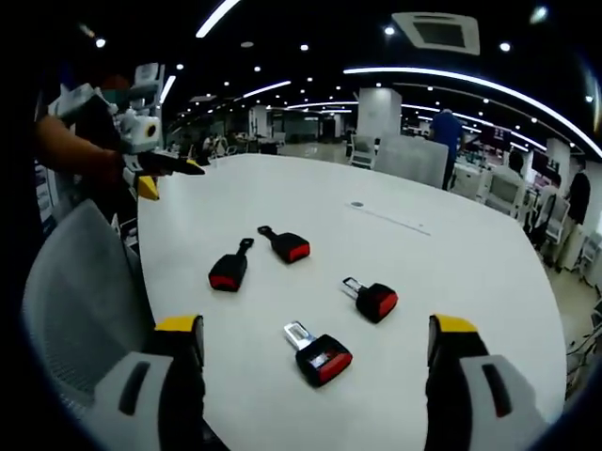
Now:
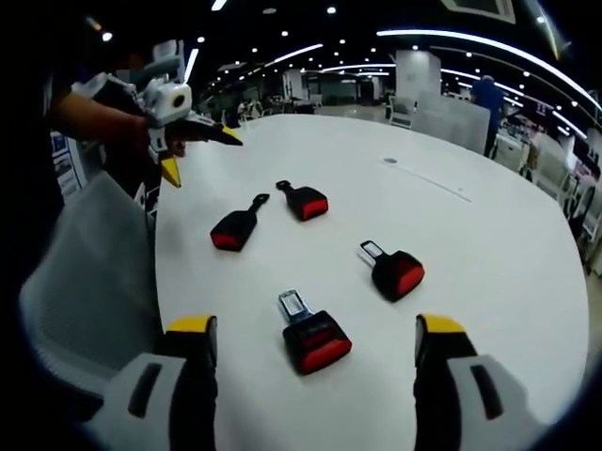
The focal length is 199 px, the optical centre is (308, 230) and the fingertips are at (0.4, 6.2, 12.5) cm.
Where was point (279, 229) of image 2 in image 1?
[269, 271]
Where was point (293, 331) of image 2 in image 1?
[304, 353]
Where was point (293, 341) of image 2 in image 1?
[305, 361]
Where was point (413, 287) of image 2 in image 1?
[390, 310]
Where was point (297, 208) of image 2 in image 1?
[283, 251]
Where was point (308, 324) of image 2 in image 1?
[315, 346]
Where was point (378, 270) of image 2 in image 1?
[360, 300]
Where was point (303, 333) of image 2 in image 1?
[312, 353]
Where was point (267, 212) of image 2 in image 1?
[254, 256]
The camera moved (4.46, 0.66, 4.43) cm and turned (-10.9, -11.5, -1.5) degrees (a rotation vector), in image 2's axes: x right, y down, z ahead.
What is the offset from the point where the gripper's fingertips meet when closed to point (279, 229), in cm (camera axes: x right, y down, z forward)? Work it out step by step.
In image 1: (269, 271)
Lens distortion: small
Without the rotation = (269, 271) rotated by (10.9, 11.5, 1.5) degrees = (309, 232)
Shift in x = 309 - 279 = 30 px
Pixels from centre = 309 - 308 = 1 px
Depth = (focal length * move right - pixels from centre * move ahead) / shift = (199 * 4.46 - 1 * 4.43) / 30 = (887.54 - 4.43) / 30 = 883.11 / 30 = 29.4 cm
Right of the camera = (x - centre x) * depth / focal length = (279 - 308) * 29.4 / 199 = -4.3 cm
Down from the camera = (y - centre y) * depth / focal length = (229 - 230) * 29.4 / 199 = -0.1 cm
From the fingertips = (right, down, depth) - fingertips = (-4.3, -0.1, 29.4) - (0.4, 6.2, 12.5) = (-4.7, -6.3, 16.9) cm
Between the fingers? no
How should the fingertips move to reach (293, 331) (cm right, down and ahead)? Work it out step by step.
In image 1: (304, 353)
Lens distortion: large, but it has little effect on this depth
Without the rotation = (304, 353) rotated by (10.9, 11.5, 1.5) degrees = (340, 307)
Shift in x = 340 - 293 = 47 px
Pixels from centre = 340 - 308 = 32 px
Depth = (focal length * move right - pixels from centre * move ahead) / shift = (199 * 4.46 - 32 * 4.43) / 47 = (887.54 - 141.76) / 47 = 745.78 / 47 = 15.9 cm
Right of the camera ≈ -1.3 cm
Down from the camera ≈ 8.9 cm
From the fingertips = (right, down, depth) - fingertips = (-1.3, 8.9, 15.9) - (0.4, 6.2, 12.5) = (-1.7, 2.7, 3.4) cm
Between the fingers? no
